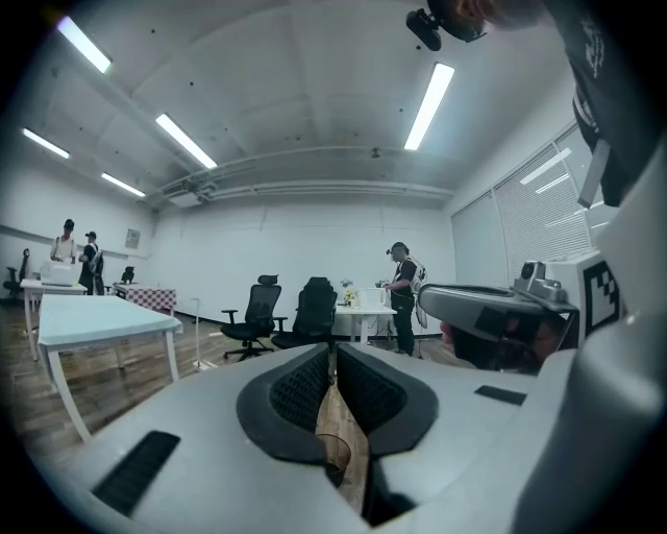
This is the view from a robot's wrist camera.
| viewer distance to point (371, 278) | 280.8 centimeters. |
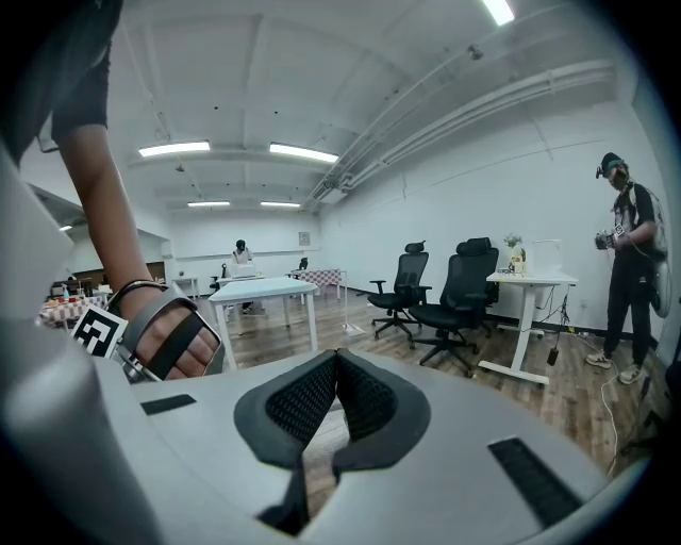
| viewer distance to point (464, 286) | 128.4 centimeters. |
